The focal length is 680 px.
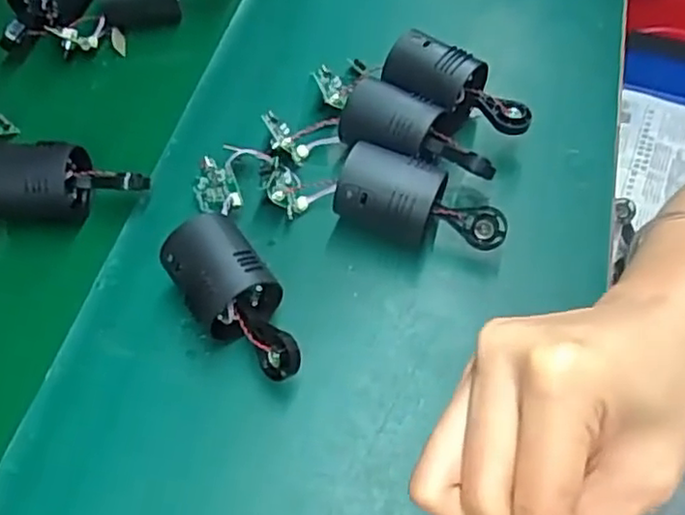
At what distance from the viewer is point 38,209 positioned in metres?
0.491

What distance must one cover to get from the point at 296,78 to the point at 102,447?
0.374 m

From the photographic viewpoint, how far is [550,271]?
0.479 metres

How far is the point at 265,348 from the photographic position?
16.01 inches

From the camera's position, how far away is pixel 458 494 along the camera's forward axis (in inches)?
8.04

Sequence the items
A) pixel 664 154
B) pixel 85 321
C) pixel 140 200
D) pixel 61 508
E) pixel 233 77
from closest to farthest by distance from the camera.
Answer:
pixel 61 508 → pixel 85 321 → pixel 140 200 → pixel 233 77 → pixel 664 154

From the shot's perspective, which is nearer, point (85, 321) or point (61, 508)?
point (61, 508)

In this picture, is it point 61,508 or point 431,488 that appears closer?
point 431,488

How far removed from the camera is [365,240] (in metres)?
0.484

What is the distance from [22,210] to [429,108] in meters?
0.303

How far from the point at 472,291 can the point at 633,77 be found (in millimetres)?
595

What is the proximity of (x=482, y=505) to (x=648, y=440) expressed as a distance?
0.176 ft

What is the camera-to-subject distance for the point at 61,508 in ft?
1.295

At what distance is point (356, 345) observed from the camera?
0.444 meters

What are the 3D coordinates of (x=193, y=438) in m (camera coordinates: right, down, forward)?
(-0.091, 0.110, 0.412)

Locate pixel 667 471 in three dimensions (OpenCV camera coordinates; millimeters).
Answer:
(96, 63, 199)

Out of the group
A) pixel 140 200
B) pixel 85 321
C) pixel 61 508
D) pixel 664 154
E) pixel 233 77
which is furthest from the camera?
pixel 664 154

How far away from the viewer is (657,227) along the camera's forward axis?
337 millimetres

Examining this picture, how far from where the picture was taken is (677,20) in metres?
1.101

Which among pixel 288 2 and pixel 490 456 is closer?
pixel 490 456

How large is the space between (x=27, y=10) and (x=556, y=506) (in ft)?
2.035

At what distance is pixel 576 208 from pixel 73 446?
38.3 centimetres

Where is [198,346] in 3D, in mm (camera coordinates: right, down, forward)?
(-94, 58, 444)
